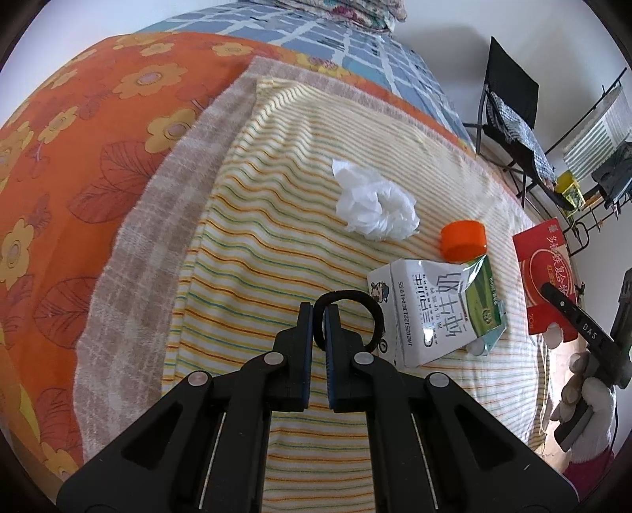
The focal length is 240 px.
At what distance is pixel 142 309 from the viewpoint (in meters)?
0.111

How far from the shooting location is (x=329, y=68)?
1.102 feet

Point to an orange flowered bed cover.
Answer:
(79, 157)

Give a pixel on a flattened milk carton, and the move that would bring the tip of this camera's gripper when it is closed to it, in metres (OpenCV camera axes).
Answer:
(433,311), offset (0.071, 0.003, 0.001)

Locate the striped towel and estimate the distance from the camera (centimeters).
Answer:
[275,237], 15.6 centimeters

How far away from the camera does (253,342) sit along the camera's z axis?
12.6 centimetres

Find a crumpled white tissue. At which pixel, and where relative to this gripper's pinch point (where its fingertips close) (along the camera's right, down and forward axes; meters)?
(374, 206), offset (0.039, -0.063, 0.028)

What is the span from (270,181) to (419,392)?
0.157 m

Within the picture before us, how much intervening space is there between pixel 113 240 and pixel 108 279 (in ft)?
0.110

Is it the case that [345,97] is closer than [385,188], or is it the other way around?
[385,188]

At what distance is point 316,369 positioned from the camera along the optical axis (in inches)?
5.18

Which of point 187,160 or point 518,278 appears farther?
point 518,278

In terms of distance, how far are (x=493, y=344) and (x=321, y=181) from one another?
0.229 m

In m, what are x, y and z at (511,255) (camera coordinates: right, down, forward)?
(0.293, 0.010, 0.282)

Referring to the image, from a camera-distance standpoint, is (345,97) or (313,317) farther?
(345,97)

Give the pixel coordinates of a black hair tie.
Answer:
[374, 315]

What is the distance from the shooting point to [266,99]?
0.209 meters

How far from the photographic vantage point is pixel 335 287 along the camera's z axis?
0.518 feet

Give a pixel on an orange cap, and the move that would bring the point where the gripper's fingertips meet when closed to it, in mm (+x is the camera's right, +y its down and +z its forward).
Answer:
[462, 239], offset (125, -43, 51)

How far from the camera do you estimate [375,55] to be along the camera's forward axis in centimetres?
59.5

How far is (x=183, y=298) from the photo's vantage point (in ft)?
0.378

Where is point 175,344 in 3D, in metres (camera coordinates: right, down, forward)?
(-0.073, 0.049, 0.104)

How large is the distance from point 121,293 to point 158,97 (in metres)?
0.223
